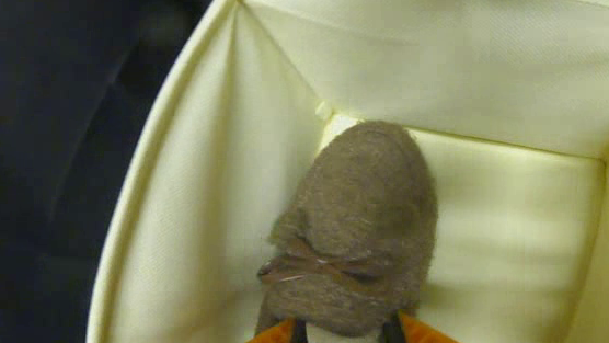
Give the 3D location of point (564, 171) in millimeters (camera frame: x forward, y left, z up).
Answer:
(198, -175, 0)

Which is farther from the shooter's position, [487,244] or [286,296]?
[487,244]

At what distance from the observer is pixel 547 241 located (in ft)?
0.636

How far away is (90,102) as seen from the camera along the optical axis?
1.505 ft

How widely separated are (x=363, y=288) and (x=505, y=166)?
0.148 m

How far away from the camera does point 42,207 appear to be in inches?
15.85

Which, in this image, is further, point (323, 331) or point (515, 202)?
point (515, 202)

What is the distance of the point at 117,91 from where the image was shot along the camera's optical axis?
495 mm

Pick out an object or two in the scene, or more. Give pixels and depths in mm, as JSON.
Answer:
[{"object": "open storage box", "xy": [179, 204], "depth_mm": 157}, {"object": "brown shoe", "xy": [354, 237], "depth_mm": 156}]

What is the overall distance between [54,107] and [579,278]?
24.09 inches

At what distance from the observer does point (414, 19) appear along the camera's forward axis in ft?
0.437

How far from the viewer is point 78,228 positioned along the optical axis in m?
0.452

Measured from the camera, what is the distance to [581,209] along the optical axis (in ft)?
0.613

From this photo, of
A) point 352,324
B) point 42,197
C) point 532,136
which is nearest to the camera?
point 352,324

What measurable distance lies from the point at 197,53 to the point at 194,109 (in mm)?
30

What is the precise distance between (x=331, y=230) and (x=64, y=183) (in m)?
0.452

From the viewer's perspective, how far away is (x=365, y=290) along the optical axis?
0.472 ft

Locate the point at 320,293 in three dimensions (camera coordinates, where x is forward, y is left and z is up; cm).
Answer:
(14.4, -0.6, -5.9)
